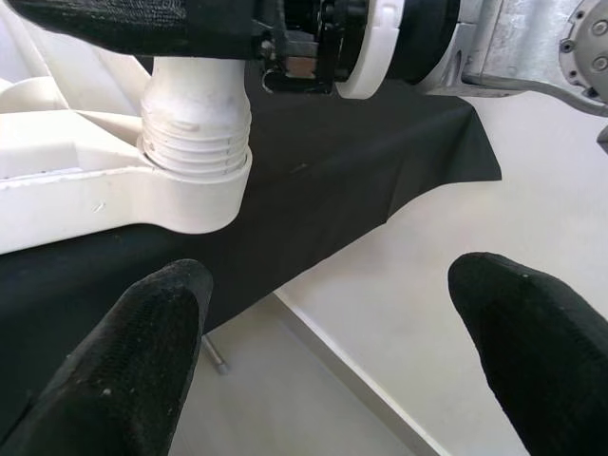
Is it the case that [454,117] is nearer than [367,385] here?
Yes

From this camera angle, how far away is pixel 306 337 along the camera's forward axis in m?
0.94

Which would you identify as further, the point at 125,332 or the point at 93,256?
the point at 93,256

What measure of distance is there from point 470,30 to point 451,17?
0.043ft

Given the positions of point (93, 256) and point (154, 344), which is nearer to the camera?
point (154, 344)

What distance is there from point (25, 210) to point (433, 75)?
0.652ft

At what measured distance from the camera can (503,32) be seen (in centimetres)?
15.3

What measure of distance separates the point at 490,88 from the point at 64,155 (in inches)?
8.00

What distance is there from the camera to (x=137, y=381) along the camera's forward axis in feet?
0.20

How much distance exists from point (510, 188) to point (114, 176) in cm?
51.6

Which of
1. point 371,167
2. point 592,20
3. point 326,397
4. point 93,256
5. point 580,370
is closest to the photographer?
point 580,370

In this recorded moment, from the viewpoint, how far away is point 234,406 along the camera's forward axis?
83.0 centimetres

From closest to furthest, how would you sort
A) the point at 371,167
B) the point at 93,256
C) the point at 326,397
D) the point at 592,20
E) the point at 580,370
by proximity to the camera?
the point at 580,370, the point at 592,20, the point at 93,256, the point at 371,167, the point at 326,397

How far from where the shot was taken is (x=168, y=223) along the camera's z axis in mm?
228

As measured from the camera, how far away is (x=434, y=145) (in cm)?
48.5

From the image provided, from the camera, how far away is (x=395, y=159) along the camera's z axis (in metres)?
0.42

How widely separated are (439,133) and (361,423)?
2.212 ft

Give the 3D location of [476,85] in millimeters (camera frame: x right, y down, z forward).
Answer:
(73, -60, 164)

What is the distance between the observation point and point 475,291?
3.56 inches

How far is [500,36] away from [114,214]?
0.20 metres

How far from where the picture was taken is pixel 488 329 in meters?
0.08

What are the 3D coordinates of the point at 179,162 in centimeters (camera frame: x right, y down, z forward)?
(-6.5, -3.3, 20.0)

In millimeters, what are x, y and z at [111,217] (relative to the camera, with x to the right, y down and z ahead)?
(-107, -6, 215)
